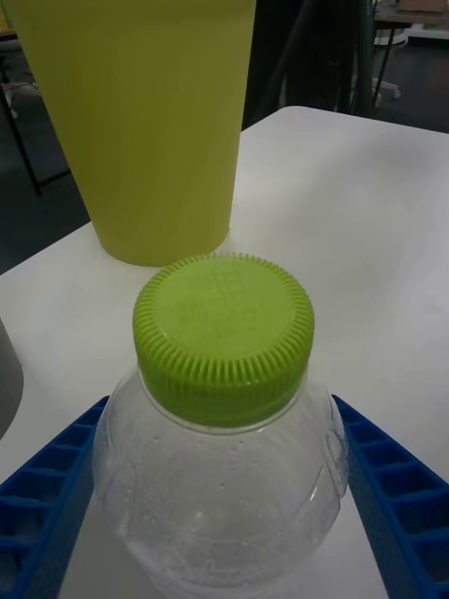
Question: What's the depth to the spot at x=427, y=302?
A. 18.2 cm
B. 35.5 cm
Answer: B

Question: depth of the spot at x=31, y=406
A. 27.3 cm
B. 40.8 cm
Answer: A

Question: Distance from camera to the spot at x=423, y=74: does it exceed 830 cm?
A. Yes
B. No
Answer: B

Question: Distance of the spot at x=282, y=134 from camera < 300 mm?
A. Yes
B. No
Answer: B

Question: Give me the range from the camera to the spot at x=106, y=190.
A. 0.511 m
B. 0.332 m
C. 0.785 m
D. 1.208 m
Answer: B

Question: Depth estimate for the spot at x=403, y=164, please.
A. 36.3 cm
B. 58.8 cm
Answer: B

